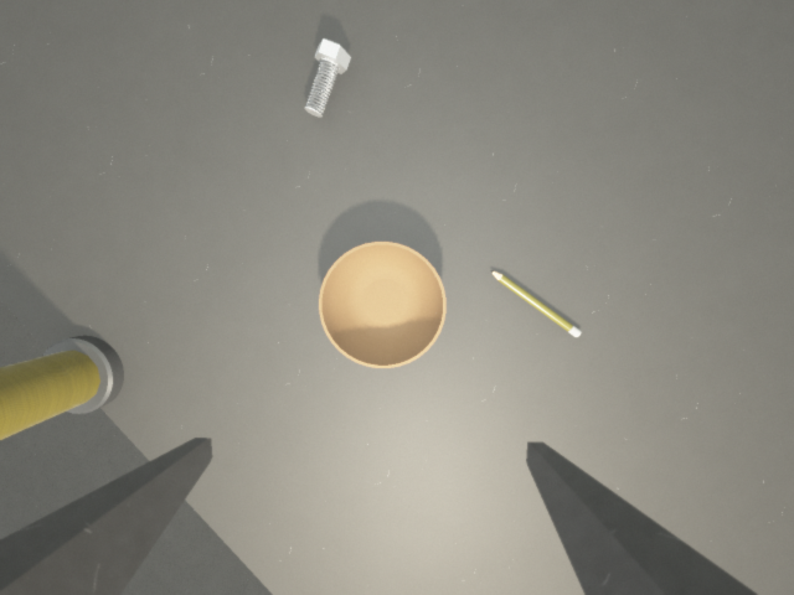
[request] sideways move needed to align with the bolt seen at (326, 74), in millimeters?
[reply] Left by 68 millimeters.
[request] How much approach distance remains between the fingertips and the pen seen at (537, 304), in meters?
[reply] 0.317 meters.
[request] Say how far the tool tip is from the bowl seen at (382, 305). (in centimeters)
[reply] 32.9 centimeters.
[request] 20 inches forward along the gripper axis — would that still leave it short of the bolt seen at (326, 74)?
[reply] Nope.
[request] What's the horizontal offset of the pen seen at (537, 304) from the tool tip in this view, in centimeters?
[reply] Right by 15.9 centimeters.
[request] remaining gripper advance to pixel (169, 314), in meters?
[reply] 0.341 meters.
